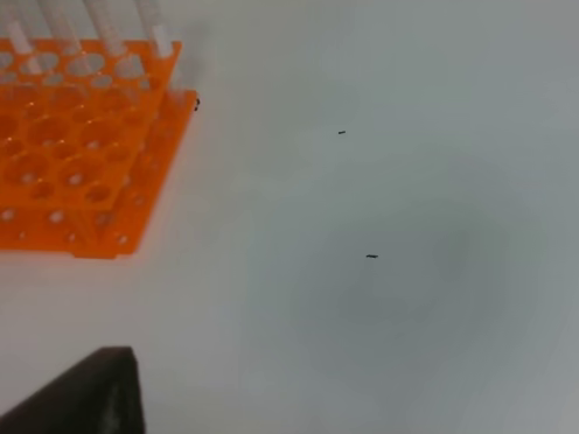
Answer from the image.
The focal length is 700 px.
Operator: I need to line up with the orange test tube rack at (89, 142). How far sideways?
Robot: Looks like 0.195 meters to the left.
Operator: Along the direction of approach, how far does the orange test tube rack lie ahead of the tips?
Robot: Approximately 0.367 meters.
